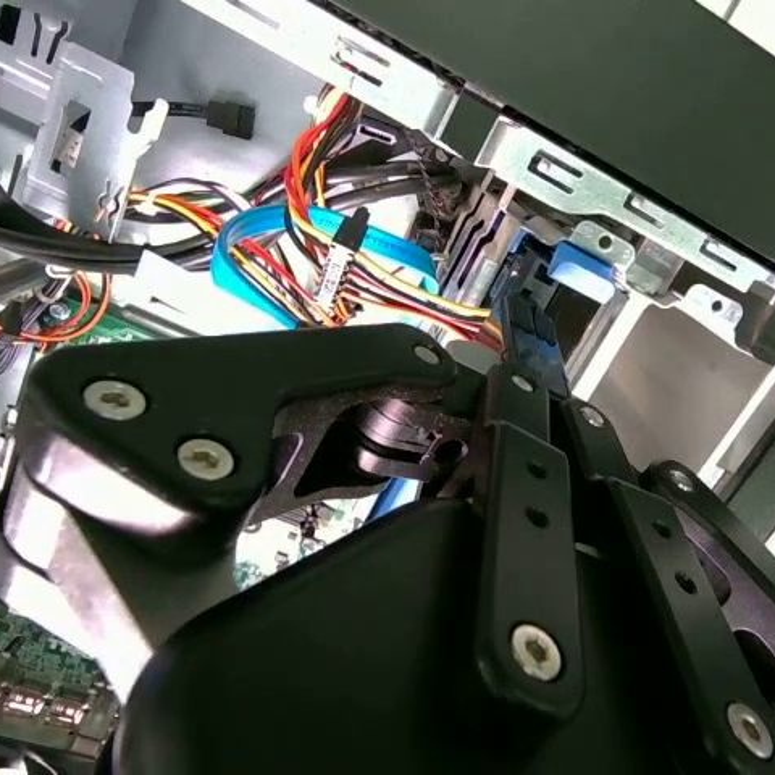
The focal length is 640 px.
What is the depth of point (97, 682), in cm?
37.1
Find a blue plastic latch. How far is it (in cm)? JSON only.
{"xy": [575, 267], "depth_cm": 15.7}
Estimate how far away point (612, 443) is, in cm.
12.9
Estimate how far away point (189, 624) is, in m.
0.060
